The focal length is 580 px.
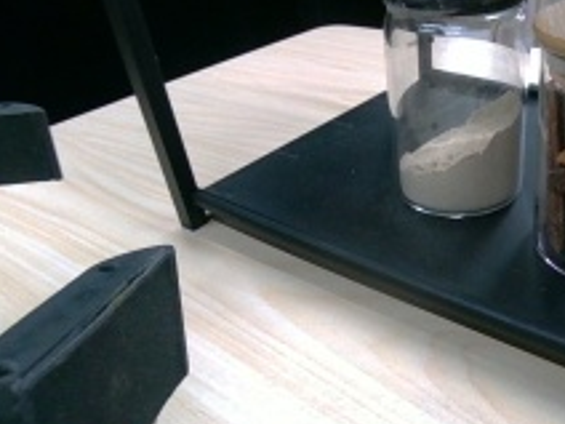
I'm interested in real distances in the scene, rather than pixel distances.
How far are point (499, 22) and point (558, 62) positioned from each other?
0.127 ft

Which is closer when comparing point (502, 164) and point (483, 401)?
point (483, 401)

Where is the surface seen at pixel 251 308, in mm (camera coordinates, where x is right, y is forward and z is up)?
(-11, 236, -38)

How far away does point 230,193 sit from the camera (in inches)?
11.66

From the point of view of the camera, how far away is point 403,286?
8.30 inches

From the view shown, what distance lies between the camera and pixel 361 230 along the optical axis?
0.824 feet

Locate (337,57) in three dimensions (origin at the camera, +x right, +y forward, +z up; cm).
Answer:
(4.9, 51.2, 13.6)

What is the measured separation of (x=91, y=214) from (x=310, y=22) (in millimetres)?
1338

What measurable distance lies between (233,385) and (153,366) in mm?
131

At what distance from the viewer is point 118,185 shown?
355 mm

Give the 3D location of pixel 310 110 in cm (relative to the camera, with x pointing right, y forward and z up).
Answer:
(2.1, 41.4, 7.1)

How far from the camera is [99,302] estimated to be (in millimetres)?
70

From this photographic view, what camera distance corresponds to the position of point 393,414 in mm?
177

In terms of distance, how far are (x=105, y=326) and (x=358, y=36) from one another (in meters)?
0.54

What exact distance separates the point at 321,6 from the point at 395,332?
4.708 ft

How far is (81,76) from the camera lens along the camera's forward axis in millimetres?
1049

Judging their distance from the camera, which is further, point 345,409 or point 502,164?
point 502,164

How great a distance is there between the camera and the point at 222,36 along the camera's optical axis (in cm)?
129.8

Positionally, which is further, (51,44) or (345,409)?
(51,44)

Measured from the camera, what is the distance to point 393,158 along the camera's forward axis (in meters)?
0.30

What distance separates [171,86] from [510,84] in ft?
1.12

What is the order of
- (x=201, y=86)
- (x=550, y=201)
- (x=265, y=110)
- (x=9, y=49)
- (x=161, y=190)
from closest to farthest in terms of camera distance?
1. (x=550, y=201)
2. (x=161, y=190)
3. (x=265, y=110)
4. (x=201, y=86)
5. (x=9, y=49)

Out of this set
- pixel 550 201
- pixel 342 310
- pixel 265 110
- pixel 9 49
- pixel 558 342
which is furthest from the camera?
pixel 9 49
